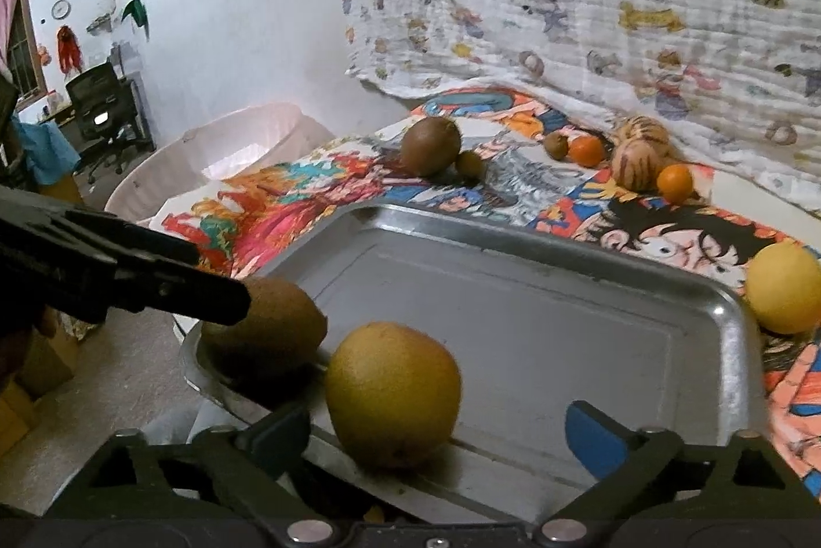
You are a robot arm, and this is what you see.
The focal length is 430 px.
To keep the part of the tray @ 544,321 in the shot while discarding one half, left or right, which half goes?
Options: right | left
left
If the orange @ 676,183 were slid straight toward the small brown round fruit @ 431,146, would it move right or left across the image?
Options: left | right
left
